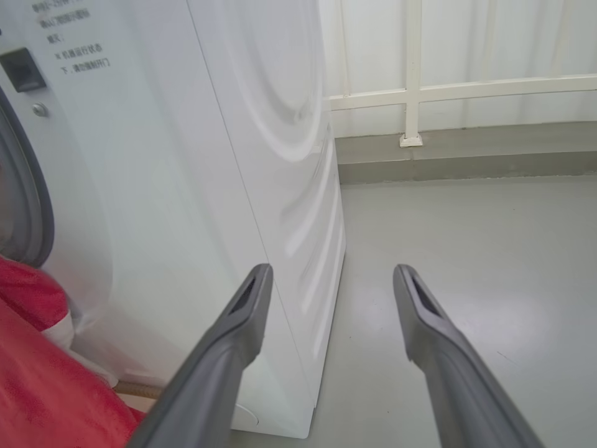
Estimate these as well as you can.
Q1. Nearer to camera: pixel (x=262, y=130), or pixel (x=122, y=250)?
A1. Pixel (x=122, y=250).

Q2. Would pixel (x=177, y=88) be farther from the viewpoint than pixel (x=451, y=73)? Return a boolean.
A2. False

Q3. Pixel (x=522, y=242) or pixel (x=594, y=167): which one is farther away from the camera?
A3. Pixel (x=594, y=167).

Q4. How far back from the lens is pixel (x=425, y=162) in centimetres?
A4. 93.5 centimeters.

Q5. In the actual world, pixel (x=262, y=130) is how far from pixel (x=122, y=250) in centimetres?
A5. 15.0 centimeters.

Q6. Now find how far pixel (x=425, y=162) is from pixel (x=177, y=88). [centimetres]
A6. 89.3 centimeters.

